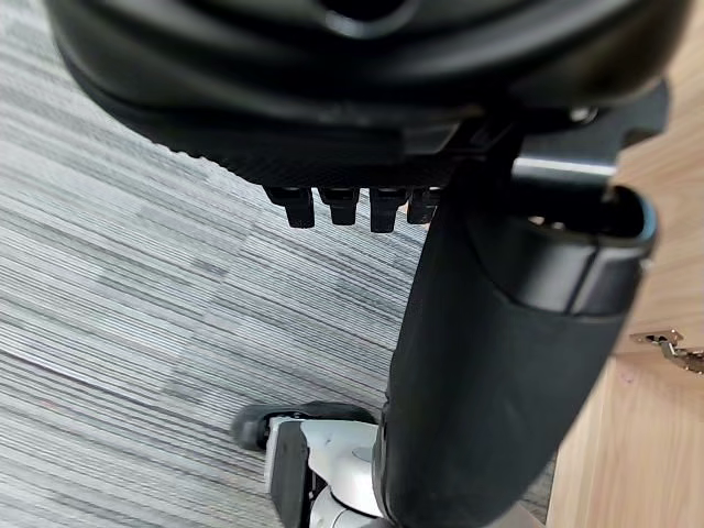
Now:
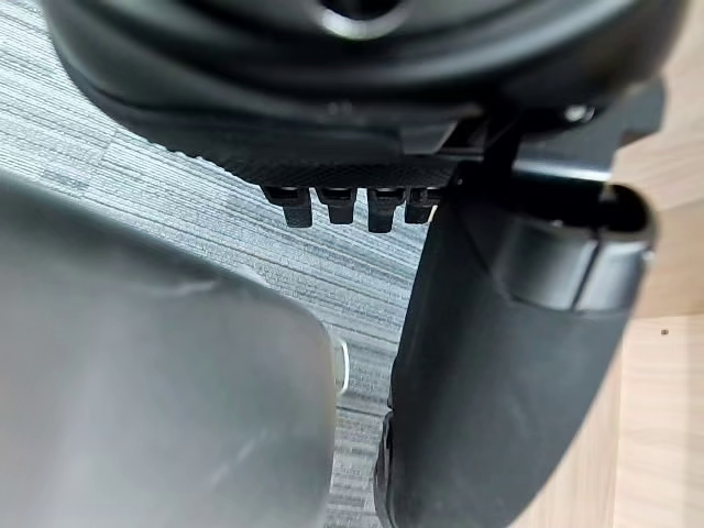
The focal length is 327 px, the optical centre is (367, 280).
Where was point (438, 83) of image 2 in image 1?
on the gripper
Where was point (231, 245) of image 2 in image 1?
[336, 327]
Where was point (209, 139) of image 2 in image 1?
on the gripper
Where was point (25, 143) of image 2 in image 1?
[182, 238]
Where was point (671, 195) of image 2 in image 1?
out of view
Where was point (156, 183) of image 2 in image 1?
[279, 270]
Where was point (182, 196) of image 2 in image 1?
[298, 282]
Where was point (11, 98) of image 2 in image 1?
[173, 199]
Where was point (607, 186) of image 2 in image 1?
on the gripper
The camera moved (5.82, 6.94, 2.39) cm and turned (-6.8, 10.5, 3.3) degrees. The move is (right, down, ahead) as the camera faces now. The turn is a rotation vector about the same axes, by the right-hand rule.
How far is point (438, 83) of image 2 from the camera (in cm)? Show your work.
In image 1: it moves with the camera, so can't triangulate
Estimated depth ≈ 4.3 cm
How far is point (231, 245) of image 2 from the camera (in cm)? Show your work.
In image 1: (336, 327)
Lens distortion: small
With the camera's turn undone = (336, 327) rotated by (6.8, -10.5, -3.3) degrees = (276, 292)
Shift in y = 292 - 245 = 47 px
Pixels from centre = 292 - 280 = 12 px
Depth = (focal length * move down - pixels from centre * move ahead) / shift = (327 * 6.94 - 12 * 2.39) / 47 = (2269.38 - 28.68) / 47 = 2240.7 / 47 = 47.7 cm
